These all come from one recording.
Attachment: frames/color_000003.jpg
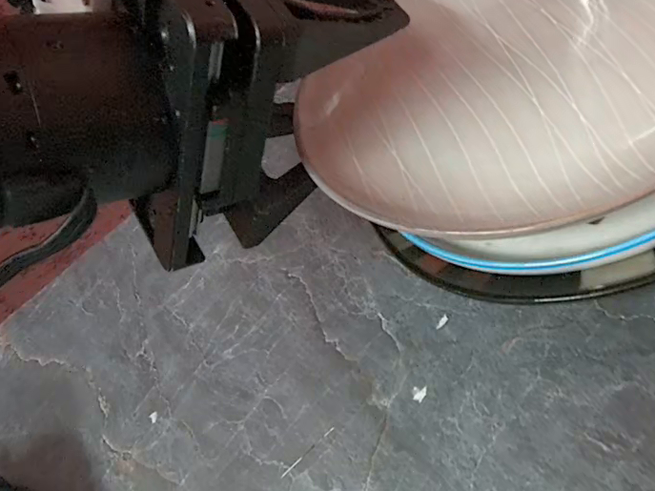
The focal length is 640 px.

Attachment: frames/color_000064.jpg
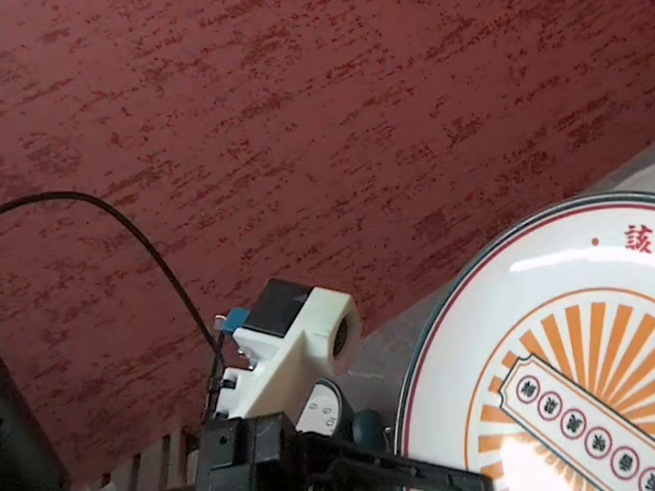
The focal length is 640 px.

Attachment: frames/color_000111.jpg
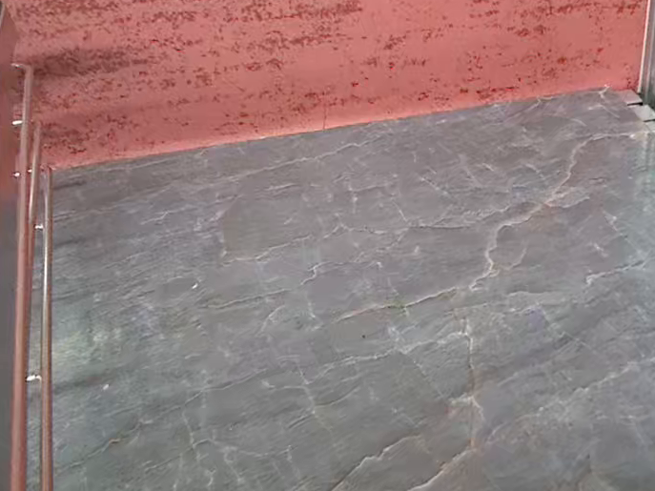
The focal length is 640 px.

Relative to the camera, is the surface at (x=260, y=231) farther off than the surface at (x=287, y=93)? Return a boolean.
false
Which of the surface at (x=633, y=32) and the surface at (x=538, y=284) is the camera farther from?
surface at (x=633, y=32)
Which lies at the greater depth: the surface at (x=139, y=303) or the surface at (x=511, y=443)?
surface at (x=139, y=303)
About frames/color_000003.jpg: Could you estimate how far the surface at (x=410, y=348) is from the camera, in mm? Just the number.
267
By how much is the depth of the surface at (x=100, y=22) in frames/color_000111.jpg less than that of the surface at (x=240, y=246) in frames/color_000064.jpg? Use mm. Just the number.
218
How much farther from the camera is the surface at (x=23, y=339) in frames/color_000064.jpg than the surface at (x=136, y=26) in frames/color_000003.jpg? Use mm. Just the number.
451
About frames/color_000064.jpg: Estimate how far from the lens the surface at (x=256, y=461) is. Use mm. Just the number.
256
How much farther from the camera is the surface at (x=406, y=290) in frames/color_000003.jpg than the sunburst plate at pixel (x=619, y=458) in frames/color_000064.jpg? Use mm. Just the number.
51
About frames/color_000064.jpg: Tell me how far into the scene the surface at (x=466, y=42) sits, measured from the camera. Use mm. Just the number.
650
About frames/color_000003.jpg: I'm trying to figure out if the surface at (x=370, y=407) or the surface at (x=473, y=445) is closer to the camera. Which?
surface at (x=473, y=445)
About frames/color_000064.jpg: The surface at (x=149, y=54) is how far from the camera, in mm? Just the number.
611
